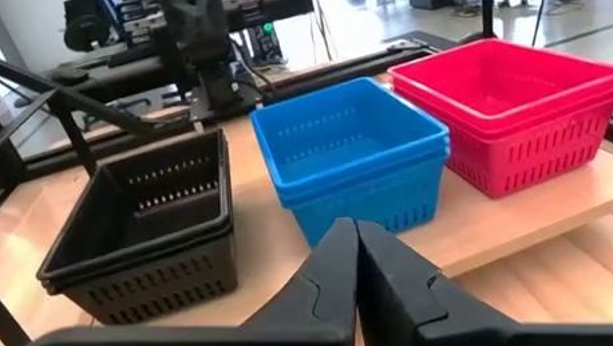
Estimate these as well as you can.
The z-distance from the camera to the point at (284,165) is 40.7 cm.
Relative to the camera, the point at (558,282) sits at a depth of 29.3 cm.
Comparing how far the point at (299,295) and the point at (546,59) are from the camera, the farther is the point at (546,59).
Comparing the point at (86,26) and the point at (249,227), the more distant object is the point at (86,26).
